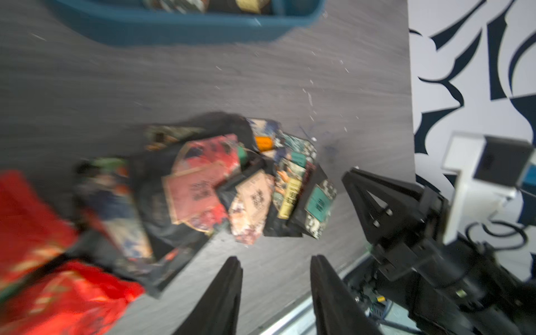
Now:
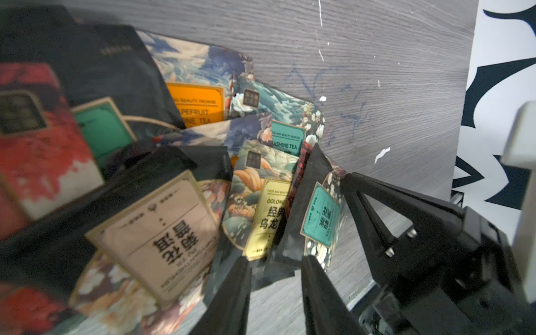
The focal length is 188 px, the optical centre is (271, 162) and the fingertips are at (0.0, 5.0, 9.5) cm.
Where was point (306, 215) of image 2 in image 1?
[308, 201]
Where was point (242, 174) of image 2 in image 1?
[280, 173]
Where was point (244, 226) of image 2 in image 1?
[280, 197]
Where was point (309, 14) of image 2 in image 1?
[305, 100]
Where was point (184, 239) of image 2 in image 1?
[260, 197]
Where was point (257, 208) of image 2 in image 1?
[285, 191]
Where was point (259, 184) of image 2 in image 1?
[287, 179]
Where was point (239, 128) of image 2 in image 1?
[278, 153]
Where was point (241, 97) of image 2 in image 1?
[278, 140]
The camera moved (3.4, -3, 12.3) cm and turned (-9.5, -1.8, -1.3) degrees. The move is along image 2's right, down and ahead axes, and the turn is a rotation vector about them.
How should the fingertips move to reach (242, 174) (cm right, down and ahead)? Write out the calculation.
Same point in image 1: (280, 173)
Lens distortion: small
Corrected for the turn = (280, 173) rotated by (9.5, 1.8, 1.3) degrees = (286, 142)
Parallax in x = 286 - 242 = 44 px
Pixels from centre = 286 - 271 = 15 px
Depth = (focal length * move right - pixels from centre * move ahead) / parallax = (188 * 3.4 - 15 * 12.3) / 44 = (639.2 - 184.5) / 44 = 454.7 / 44 = 10.3 cm
Right of the camera = (x - centre x) * depth / focal length = (242 - 271) * 10.3 / 188 = -1.6 cm
Down from the camera = (y - centre y) * depth / focal length = (174 - 162) * 10.3 / 188 = 0.7 cm
From the fingertips = (right, down, depth) - fingertips = (-1.6, 0.7, 10.3) - (0.0, 5.0, 9.5) = (-1.6, -4.3, 0.8) cm
Is that point where the fingertips would close? no
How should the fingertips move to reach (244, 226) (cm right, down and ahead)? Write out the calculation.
Same point in image 1: (280, 197)
Lens distortion: small
Corrected for the turn = (280, 197) rotated by (9.5, 1.8, 1.3) degrees = (285, 166)
Parallax in y = 166 - 226 = -60 px
Pixels from centre = 166 - 162 = 4 px
Depth = (focal length * move down - pixels from centre * move ahead) / parallax = (188 * (-3) - 4 * 12.3) / (-60) = (-564 - 49.2) / (-60) = -613.2 / (-60) = 10.2 cm
Right of the camera ≈ -1.5 cm
Down from the camera ≈ 3.3 cm
From the fingertips = (right, down, depth) - fingertips = (-1.5, 3.3, 10.2) - (0.0, 5.0, 9.5) = (-1.5, -1.7, 0.7) cm
Is that point where the fingertips would close? maybe
